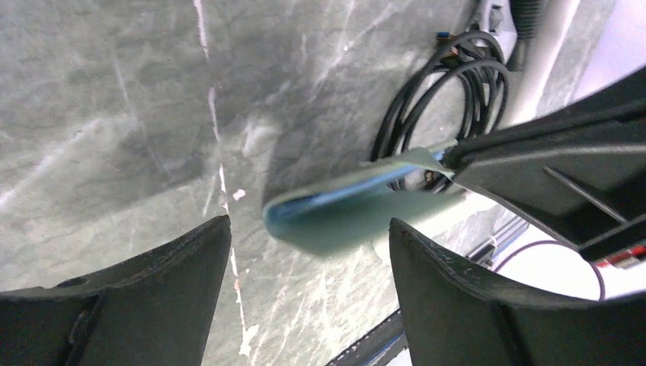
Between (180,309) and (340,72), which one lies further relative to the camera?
(340,72)

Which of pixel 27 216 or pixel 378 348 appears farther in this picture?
pixel 378 348

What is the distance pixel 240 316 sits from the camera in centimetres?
23.7

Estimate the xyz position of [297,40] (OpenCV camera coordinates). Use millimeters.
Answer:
(-13, -75, 170)

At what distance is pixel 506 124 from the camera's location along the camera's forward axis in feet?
1.193

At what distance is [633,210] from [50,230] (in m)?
0.248

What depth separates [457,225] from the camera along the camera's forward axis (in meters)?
0.436

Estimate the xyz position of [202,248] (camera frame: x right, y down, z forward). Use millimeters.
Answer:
(-41, 22, 113)

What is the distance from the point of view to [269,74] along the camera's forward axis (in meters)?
0.169

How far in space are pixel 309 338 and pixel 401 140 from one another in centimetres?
20.7

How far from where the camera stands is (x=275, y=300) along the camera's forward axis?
0.254 m

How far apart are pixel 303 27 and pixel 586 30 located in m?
0.463

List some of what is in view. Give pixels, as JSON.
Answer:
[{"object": "card holder", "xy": [343, 210]}]

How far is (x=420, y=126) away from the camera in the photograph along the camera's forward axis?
278 millimetres

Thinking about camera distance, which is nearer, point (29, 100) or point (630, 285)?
point (29, 100)

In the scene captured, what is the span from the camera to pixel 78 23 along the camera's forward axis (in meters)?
0.113

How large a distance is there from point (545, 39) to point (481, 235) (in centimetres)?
30.8

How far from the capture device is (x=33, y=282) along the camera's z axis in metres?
0.140
